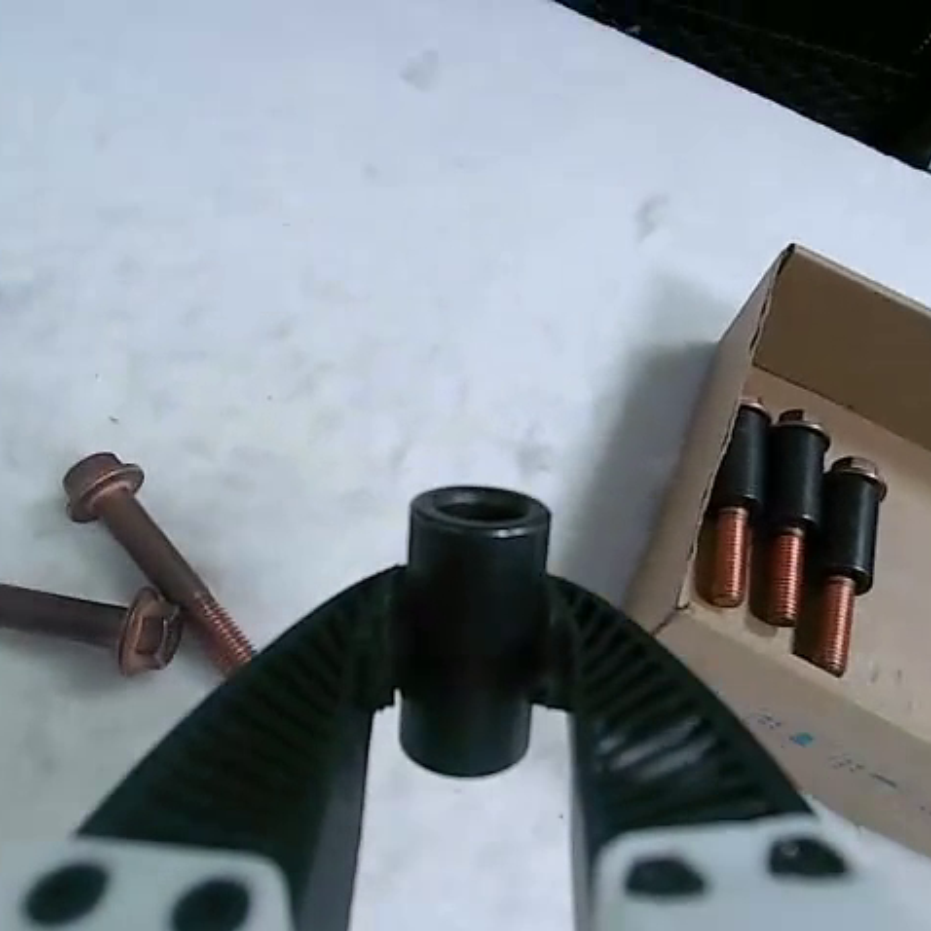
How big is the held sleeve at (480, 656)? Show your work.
Actual span ≈ 4.2 cm
Endpoints: (480, 487), (480, 776)
Span in pixels = 776 - 487 = 289 px
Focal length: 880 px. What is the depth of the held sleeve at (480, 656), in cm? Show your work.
Distance from the camera = focal length · actual span / span in pixels = 880 · 4.2 / 289 = 12.8 cm
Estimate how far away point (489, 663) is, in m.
0.121
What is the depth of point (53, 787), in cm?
19.2
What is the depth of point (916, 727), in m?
0.199
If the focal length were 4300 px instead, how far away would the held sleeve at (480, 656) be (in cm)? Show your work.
Distance from the camera = focal length · actual span / span in pixels = 4300 · 4.2 / 289 = 62.5 cm
